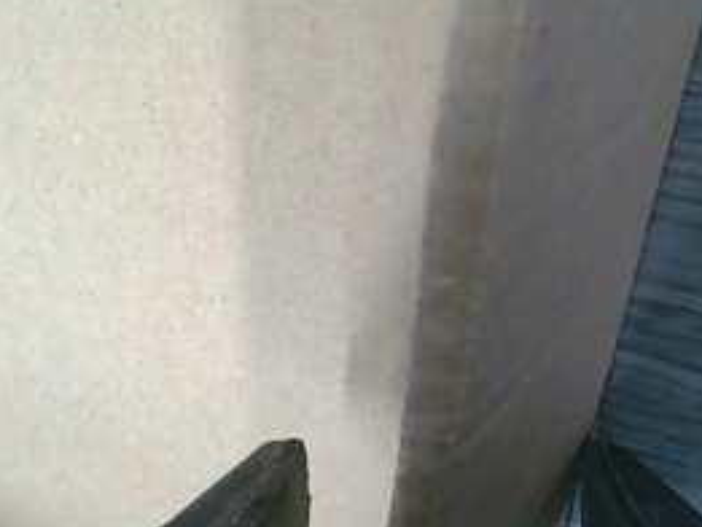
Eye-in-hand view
depth reading for the point at (x=103, y=310) (millimeters): 185
the point at (x=385, y=141) depth beyond the point at (x=474, y=436) (millimeters): 45
depth order the point at (x=601, y=299) vs the point at (x=488, y=33) - farther: point at (x=601, y=299)
